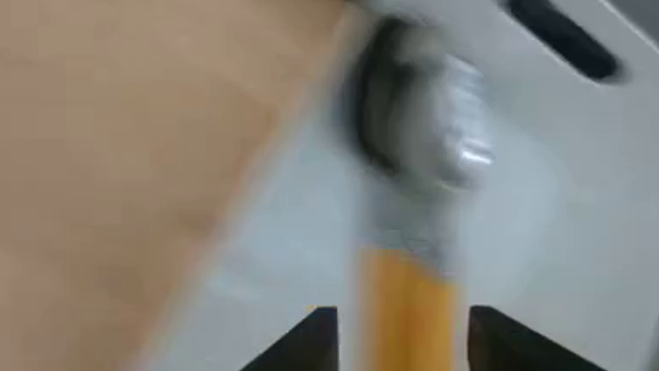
For the fingers to line up with the orange handle located at <409, 333>, the hand should shift 1.5 cm to the right.
The remaining forward travel before the fingers are even with the orange handle located at <409, 333> is 10.7 cm.
For the jaws to point directly at the orange handle located at <409, 333>, the camera frame direction is down.
